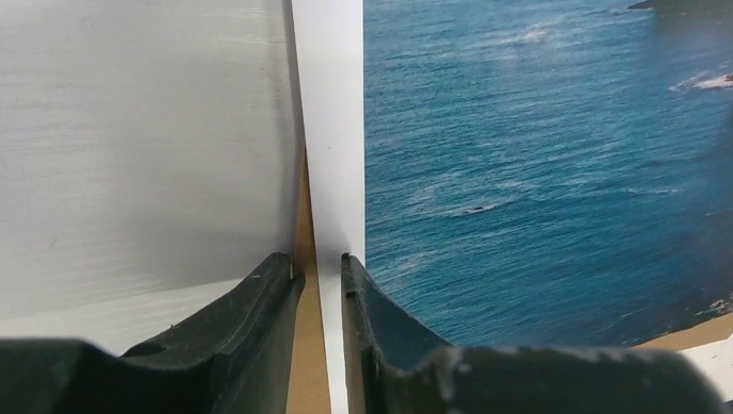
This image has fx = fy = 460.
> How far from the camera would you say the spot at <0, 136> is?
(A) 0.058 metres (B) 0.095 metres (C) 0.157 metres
(B)
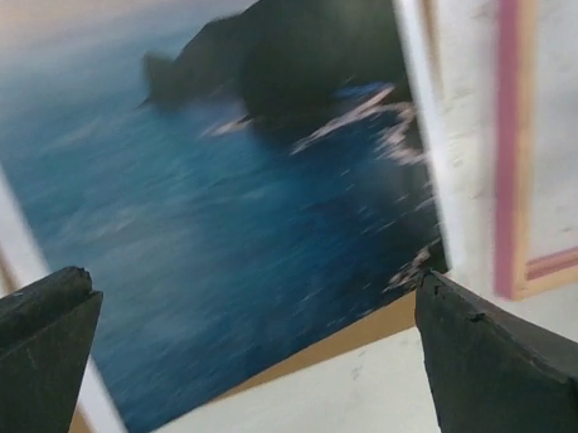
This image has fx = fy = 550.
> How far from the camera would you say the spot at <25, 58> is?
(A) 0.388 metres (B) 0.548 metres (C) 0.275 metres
(C)
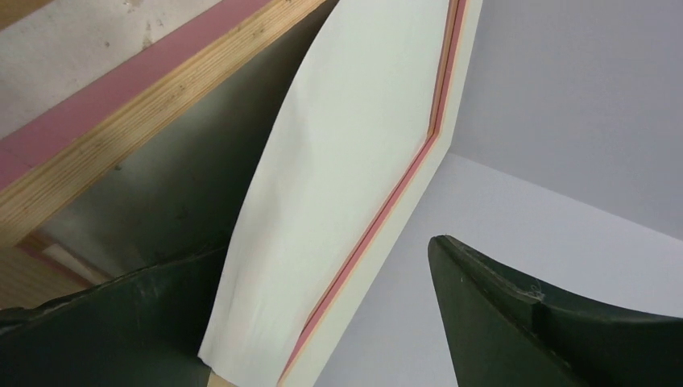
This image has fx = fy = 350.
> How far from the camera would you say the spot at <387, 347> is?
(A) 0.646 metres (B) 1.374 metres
(A)
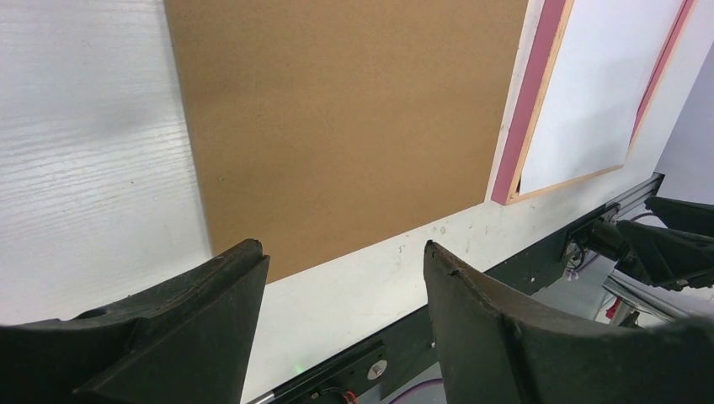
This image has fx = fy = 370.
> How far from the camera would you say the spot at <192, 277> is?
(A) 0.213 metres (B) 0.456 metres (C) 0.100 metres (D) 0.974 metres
(C)
